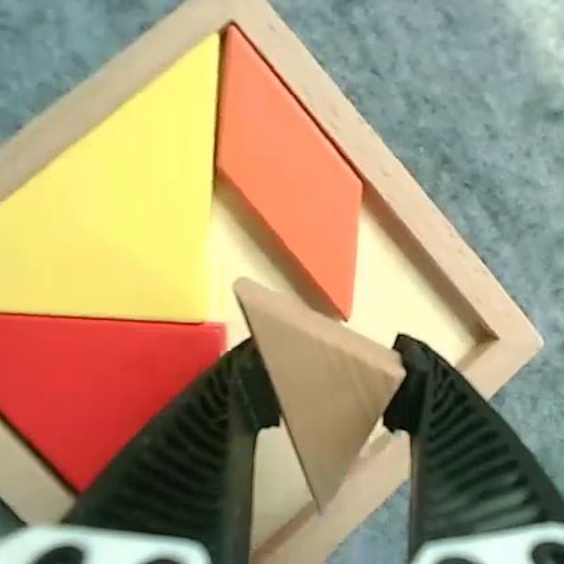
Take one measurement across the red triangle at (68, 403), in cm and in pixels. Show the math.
True span: about 3.7 cm
Edges: (65, 478), (73, 317)
Span in the image = sqrt((73 - 65)^2 + (478 - 317)^2) = 161 px
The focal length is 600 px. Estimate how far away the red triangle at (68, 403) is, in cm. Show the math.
Depth = focal length * true span / span in the image = 600 * 3.7 / 161 = 13.8 cm
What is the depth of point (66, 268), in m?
0.14
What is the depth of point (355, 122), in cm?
15.1
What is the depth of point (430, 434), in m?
0.10
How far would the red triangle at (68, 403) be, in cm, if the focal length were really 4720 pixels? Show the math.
Depth = focal length * true span / span in the image = 4720 * 3.7 / 161 = 108.5 cm
